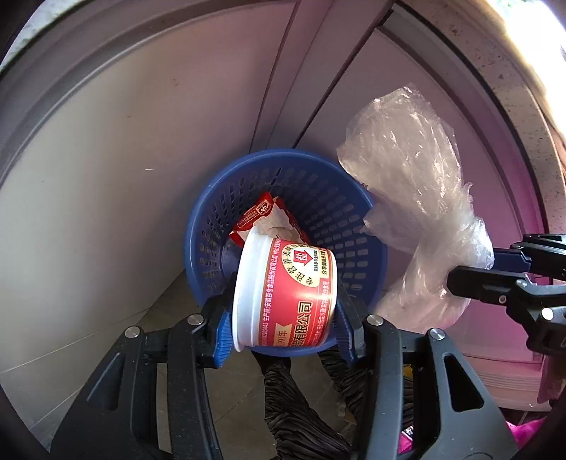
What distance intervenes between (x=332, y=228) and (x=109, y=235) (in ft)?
1.07

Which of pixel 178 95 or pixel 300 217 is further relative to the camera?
pixel 300 217

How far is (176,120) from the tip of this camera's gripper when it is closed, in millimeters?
135

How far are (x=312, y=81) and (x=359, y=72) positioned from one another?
0.212ft

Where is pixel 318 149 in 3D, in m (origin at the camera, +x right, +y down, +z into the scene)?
(0.051, -0.110, 0.304)

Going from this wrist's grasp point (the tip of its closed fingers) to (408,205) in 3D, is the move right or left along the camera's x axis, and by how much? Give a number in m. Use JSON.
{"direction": "right", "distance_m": 0.082}

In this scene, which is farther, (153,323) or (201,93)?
(153,323)

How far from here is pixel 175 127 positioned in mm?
137

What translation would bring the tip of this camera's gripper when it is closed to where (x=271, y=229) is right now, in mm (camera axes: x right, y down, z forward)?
(-21, -26, 231)

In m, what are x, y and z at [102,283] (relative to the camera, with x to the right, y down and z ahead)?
(-0.215, 0.071, 0.185)

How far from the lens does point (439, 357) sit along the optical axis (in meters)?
0.05

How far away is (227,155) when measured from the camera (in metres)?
0.27

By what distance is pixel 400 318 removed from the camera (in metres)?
0.12

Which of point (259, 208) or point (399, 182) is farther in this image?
point (259, 208)

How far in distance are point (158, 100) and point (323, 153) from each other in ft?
0.80

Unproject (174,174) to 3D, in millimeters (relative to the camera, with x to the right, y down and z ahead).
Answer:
(-107, -48, 190)

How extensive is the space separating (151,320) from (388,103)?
0.83 meters

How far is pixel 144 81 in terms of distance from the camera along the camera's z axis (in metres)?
0.08

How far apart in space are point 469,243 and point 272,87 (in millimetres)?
234

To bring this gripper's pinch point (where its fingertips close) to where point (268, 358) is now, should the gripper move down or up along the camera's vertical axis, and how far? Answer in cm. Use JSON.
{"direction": "down", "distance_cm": 44.0}

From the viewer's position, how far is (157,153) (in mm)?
142

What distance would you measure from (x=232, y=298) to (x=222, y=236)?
0.871 ft

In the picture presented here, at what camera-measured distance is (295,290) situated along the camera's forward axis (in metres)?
0.09

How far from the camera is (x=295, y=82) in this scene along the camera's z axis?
0.759ft

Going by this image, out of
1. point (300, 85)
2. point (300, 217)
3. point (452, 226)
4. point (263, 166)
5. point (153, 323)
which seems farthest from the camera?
point (153, 323)

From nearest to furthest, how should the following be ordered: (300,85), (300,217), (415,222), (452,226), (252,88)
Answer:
1. (452,226)
2. (415,222)
3. (252,88)
4. (300,85)
5. (300,217)

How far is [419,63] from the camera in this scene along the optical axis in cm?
12.0
